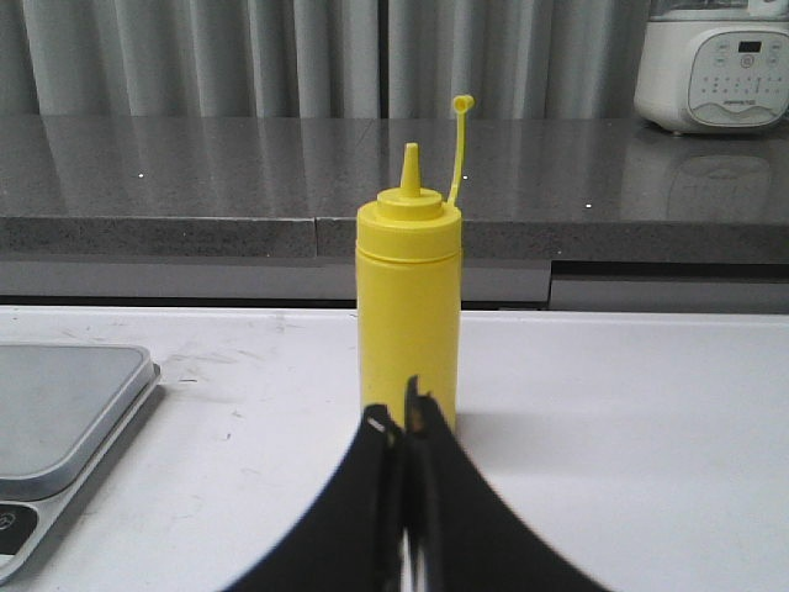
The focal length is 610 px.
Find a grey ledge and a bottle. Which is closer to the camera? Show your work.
Grey ledge: at (185, 185), depth ≈ 68.1 cm
Bottle: at (408, 308), depth ≈ 33.6 cm
Compare the depths: 33.6 < 68.1
Closer: bottle
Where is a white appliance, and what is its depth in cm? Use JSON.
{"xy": [713, 64], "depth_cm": 85.9}
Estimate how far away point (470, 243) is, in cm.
56.3
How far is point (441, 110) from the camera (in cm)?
115.1
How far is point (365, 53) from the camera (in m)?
1.105
